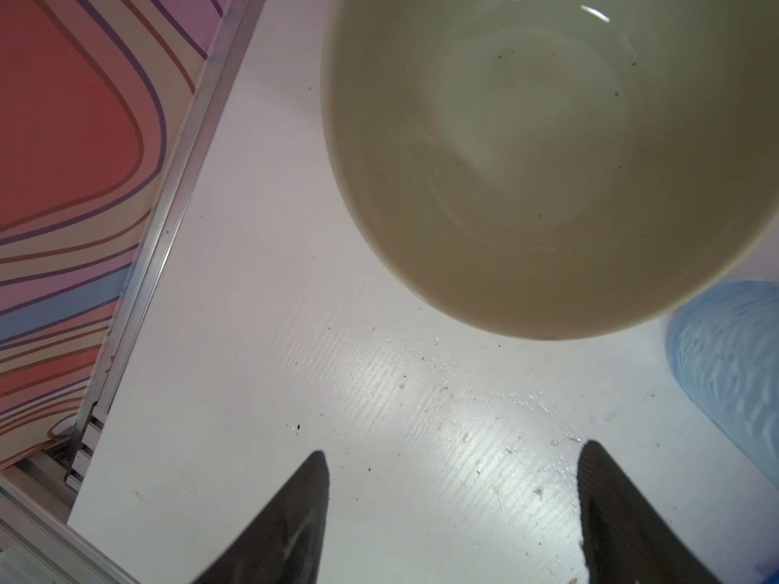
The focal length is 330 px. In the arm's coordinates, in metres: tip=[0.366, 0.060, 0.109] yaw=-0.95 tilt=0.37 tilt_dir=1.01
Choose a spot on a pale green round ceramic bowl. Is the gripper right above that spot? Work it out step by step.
Pale green round ceramic bowl: at (570, 151)
Spot straight below the gripper: (455, 356)
Offset right in the image ≈ 0.058 m
Offset up in the image ≈ 0.106 m
Image right, in the arm's axes = (cos(yaw), sin(yaw)) = (cos(-0.95), sin(-0.95)) = (0.582, -0.813)
Image up, in the arm's axes = (-sin(yaw), cos(yaw)) = (0.813, 0.582)
Move = offset right · image right + offset up · image up = 0.058 · (0.582, -0.813) + 0.106 · (0.813, 0.582) = (0.120, 0.015) m
Goal = tip + move = (0.366, 0.060) + (0.120, 0.015) = (0.486, 0.075) m
Length of the move = √(0.120² + 0.015²) = 0.121 m
Lined up (within 0.02 m)? 0.121 ≥ 0.02, so no
